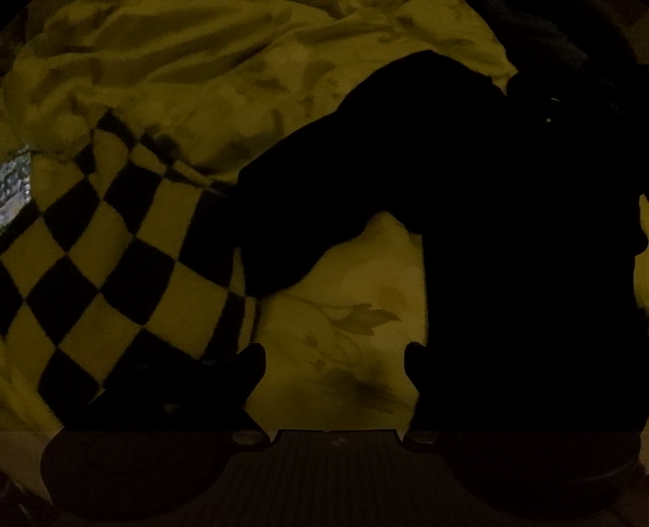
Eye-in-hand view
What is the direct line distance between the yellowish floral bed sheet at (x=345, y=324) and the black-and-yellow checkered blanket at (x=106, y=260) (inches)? 7.2
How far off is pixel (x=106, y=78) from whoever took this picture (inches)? 8.4
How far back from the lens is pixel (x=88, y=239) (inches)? 6.9
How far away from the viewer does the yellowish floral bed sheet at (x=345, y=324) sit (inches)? 7.5
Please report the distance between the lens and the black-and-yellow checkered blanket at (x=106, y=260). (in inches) 7.1
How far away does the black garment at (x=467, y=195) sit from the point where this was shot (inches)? 9.3
